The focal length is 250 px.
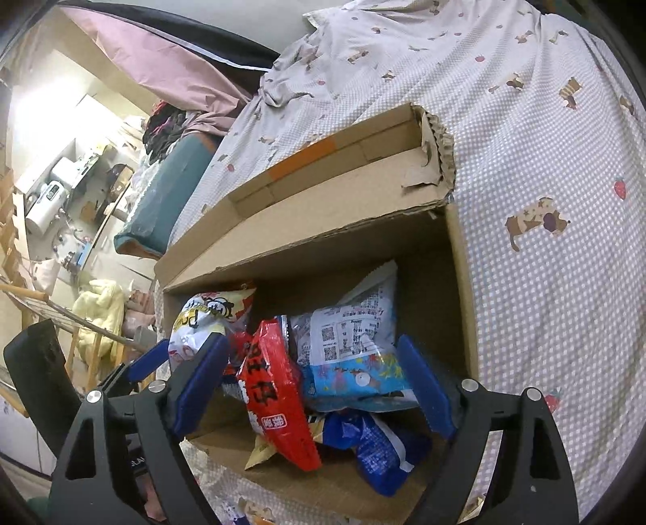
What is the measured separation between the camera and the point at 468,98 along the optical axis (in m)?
0.251

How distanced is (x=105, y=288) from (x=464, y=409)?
7.902ft

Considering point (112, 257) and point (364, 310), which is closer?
point (364, 310)

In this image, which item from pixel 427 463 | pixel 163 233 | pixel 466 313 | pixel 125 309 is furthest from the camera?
pixel 125 309

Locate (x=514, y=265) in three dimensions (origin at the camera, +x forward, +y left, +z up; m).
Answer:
(0.168, -0.180, 0.003)

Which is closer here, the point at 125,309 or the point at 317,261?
the point at 317,261

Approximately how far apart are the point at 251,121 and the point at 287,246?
0.732m

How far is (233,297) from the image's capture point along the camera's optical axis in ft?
0.689

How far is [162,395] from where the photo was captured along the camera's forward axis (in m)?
0.065

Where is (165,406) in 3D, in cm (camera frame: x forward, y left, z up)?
(6.3, 5.0, -4.6)

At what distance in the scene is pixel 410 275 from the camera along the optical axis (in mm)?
195

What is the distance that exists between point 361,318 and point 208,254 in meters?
0.189

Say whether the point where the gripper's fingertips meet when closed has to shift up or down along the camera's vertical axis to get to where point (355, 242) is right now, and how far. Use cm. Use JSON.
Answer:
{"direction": "up", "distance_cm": 5.1}

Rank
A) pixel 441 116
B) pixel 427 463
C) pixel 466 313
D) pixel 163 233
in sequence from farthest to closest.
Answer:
pixel 163 233 > pixel 441 116 > pixel 427 463 > pixel 466 313

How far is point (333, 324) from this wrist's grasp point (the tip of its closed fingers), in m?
0.042

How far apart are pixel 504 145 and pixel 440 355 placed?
249mm

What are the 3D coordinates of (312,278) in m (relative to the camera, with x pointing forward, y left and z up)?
(0.245, 0.000, -0.010)

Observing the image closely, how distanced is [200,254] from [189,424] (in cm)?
26.3

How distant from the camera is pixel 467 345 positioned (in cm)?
8.3

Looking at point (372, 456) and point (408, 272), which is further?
point (408, 272)

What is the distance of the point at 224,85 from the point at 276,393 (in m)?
1.124

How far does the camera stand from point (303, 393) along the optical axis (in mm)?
159

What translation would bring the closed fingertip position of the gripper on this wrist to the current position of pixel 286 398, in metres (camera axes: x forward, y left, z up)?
(0.012, 0.018, -0.046)

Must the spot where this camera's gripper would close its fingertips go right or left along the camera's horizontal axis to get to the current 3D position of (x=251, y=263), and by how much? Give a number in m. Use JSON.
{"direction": "left", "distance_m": 0.042}

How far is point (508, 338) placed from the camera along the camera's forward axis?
0.152 meters

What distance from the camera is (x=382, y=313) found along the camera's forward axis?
16.1cm

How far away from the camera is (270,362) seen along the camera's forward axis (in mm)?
152
